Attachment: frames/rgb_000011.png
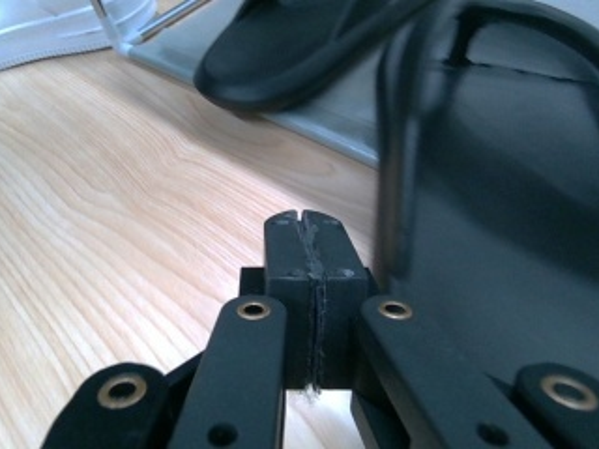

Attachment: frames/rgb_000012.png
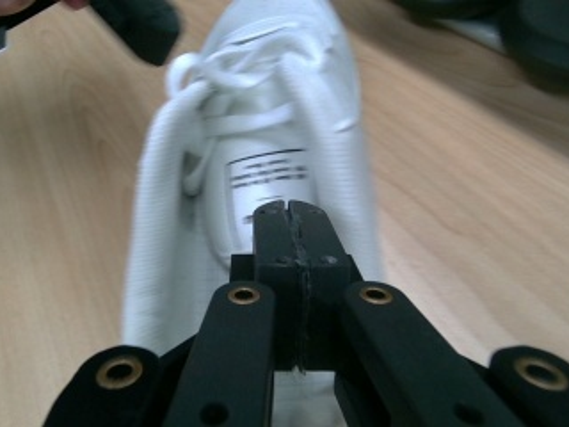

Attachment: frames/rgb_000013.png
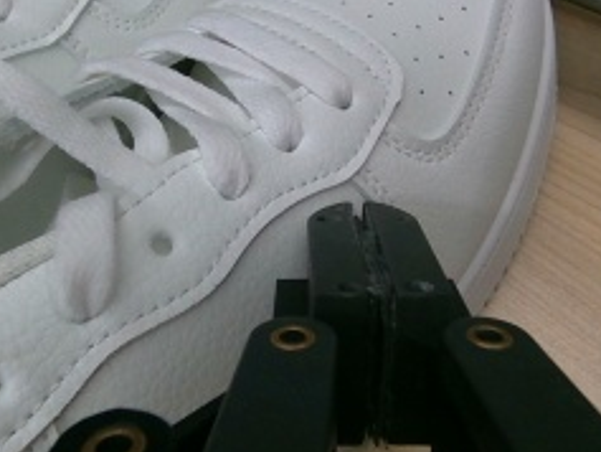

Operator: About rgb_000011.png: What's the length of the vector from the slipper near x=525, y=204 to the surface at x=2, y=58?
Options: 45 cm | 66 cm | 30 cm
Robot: 45 cm
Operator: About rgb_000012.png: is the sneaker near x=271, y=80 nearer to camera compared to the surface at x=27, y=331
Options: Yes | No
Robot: Yes
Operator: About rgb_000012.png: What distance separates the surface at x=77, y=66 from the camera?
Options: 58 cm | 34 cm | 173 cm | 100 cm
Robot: 34 cm
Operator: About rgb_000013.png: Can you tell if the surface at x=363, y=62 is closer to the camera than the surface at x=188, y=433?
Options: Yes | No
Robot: No
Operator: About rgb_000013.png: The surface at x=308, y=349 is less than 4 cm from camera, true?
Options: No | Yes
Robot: No
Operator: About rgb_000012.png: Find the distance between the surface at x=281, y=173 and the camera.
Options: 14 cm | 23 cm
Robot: 14 cm
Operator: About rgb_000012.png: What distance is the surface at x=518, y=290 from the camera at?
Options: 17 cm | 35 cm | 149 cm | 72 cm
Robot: 17 cm
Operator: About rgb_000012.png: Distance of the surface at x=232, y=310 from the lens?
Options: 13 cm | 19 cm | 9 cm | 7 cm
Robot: 7 cm
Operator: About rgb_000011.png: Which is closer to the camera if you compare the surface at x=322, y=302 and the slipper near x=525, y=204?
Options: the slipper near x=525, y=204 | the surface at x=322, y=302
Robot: the surface at x=322, y=302
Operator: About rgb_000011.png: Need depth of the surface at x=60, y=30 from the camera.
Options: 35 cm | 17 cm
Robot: 35 cm
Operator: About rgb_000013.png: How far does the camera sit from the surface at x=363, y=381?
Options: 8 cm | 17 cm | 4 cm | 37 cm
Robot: 8 cm
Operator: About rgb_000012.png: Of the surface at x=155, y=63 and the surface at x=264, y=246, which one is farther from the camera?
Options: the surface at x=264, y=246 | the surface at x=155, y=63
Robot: the surface at x=155, y=63
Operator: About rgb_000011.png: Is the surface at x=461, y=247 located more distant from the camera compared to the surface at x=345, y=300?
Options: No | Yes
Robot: Yes
